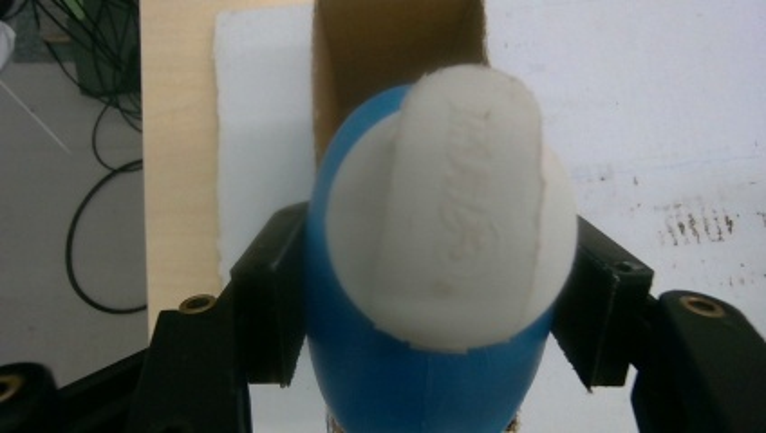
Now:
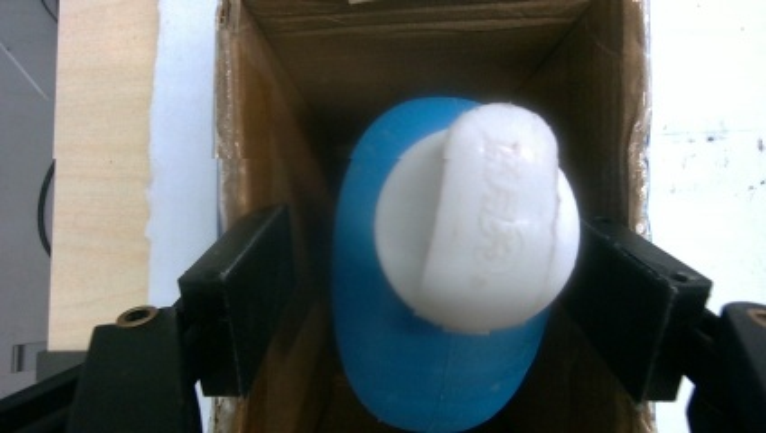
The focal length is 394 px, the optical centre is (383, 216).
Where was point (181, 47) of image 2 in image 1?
[235, 137]
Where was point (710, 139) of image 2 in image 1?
[602, 179]
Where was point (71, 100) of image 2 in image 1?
[157, 178]
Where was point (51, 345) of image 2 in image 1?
hidden
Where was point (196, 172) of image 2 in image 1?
[252, 224]
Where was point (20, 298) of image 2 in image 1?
[54, 334]
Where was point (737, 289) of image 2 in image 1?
hidden
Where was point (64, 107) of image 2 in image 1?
[152, 184]
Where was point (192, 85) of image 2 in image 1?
[245, 164]
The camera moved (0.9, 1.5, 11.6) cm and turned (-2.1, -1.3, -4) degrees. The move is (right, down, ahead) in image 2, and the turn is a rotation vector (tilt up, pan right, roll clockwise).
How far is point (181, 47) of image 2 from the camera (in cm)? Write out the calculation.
Match in image 1: (235, 137)
Lens distortion: small
Corrected for the turn = (235, 137) rotated by (2.1, 1.3, 4) degrees = (250, 113)
Shift in x = 250 − 181 = 69 px
Pixels from centre = 250 − 383 = -133 px
Depth = (focal length × move right − pixels from centre × move ahead) ÷ shift = (394 × 0.9 − (-133) × 11.6) ÷ 69 = (354.6 − (-1542.8)) ÷ 69 = 1897.4 ÷ 69 = 27.5 cm
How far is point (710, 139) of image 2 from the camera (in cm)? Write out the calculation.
Match in image 1: (602, 179)
Lens distortion: small
Corrected for the turn = (602, 179) rotated by (2.1, 1.3, 4) degrees = (617, 180)
Shift in x = 617 − 710 = -93 px
Pixels from centre = 617 − 383 = 234 px
Depth = (focal length × move right − pixels from centre × move ahead) ÷ shift = (394 × 0.9 − 234 × 11.6) ÷ (-93) = (354.6 − 2714.4) ÷ (-93) = -2359.8 ÷ (-93) = 25.4 cm
